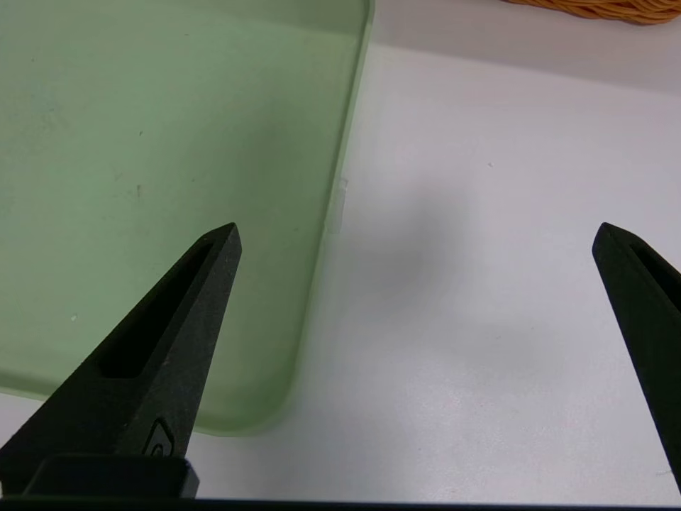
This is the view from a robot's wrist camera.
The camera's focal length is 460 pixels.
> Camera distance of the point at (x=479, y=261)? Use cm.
24.2
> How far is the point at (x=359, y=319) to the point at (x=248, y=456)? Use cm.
8.9
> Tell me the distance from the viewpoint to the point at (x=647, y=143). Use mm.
246
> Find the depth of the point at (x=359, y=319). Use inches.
9.5
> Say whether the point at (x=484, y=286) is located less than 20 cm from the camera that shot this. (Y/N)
N
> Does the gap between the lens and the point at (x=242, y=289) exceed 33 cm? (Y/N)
N
